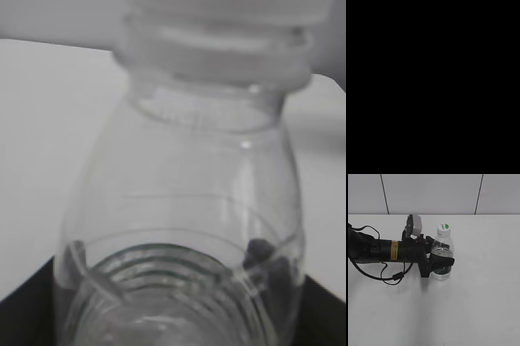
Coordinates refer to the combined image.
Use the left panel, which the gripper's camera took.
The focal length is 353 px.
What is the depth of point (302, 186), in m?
0.317
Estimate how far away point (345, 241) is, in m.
0.263
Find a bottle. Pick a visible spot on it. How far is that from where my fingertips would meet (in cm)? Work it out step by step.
Where the fingertips would meet: pixel (166, 266), depth: about 12.0 cm
Bottle: pixel (180, 209), depth: about 26.6 cm
Ahead = object depth - fingertip depth = 26.6 - 12.0 = 14.6 cm
Right of the fingertips: about 1.4 cm
Down from the fingertips: about 0.1 cm
Straight-line distance = sqrt(ahead^2 + right^2 + down^2) = sqrt(14.6^2 + 1.4^2 + 0.1^2) = 14.7 cm
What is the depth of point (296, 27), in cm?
58.0
